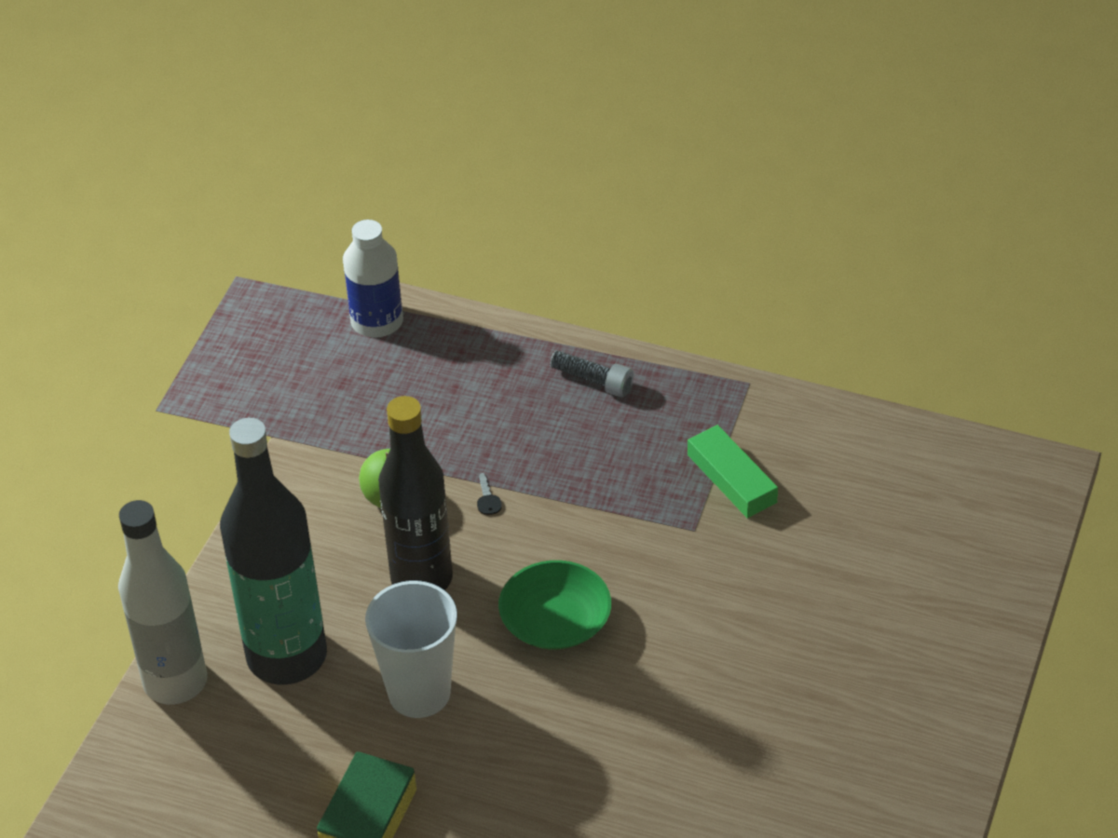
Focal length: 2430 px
Operator: What depth does the camera see the bowl at (x=554, y=604) at (meters)? Reply in plain English.
Robot: Looking through the camera, the bowl at (x=554, y=604) is about 2.28 m away.
Operator: Give me the depth of the point at (x=761, y=358). (in meters) Reply in plain English.
Robot: The camera depth at the point at (x=761, y=358) is 3.83 m.
Operator: Can you estimate how far the bottle at (x=373, y=282) is from the bowl at (x=554, y=604) (meters)? Reply in plain English.
Robot: Measured in 3D, the distance from the bowl at (x=554, y=604) to the bottle at (x=373, y=282) is 0.42 m.
Operator: What's the depth of the bottle at (x=373, y=282) in this frame (meters)? Reply in plain English.
Robot: As far as I can tell, the bottle at (x=373, y=282) is 2.49 m from the camera.
Operator: What's the range from the camera to the point at (x=400, y=651) (meters)? Reply in plain English.
Robot: Seen from the camera, the point at (x=400, y=651) lies at a depth of 2.11 m.
Operator: The point at (x=438, y=500) — depth (meters)? Reply in plain English.
Robot: The camera sees the point at (x=438, y=500) at a depth of 2.22 m.
Operator: Do you think the point at (x=238, y=493) or the point at (x=366, y=306) is closer to the camera? Reply in plain English.
Robot: Of the point at (x=366, y=306) and the point at (x=238, y=493), the one nearer the lens is the point at (x=238, y=493).
